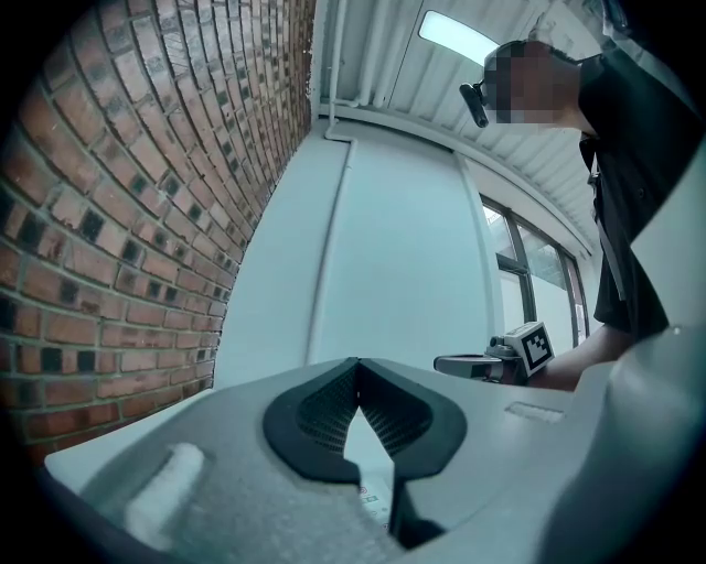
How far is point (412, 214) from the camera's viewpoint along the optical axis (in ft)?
2.911

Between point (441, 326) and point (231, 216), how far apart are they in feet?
3.317

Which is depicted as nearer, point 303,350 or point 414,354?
point 303,350

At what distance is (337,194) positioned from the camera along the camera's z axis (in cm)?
85.0

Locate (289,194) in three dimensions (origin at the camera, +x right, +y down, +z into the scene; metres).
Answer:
(-0.354, -0.451, 0.817)

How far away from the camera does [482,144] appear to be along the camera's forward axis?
121.0 cm

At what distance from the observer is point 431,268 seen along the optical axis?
798mm

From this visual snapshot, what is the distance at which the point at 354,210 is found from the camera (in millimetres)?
831

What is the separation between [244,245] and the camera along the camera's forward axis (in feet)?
2.192

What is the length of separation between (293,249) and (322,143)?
0.883 m

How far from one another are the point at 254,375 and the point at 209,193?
666mm

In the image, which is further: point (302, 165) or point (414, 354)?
point (302, 165)

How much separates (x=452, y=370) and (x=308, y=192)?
96.0 cm

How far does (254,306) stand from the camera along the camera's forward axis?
0.623m

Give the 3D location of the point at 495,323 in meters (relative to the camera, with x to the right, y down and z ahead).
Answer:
(0.762, 0.250, 0.726)

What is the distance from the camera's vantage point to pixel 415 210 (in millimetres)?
898

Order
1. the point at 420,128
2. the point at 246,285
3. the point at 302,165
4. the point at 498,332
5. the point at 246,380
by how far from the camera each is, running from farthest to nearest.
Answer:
the point at 420,128, the point at 302,165, the point at 498,332, the point at 246,285, the point at 246,380
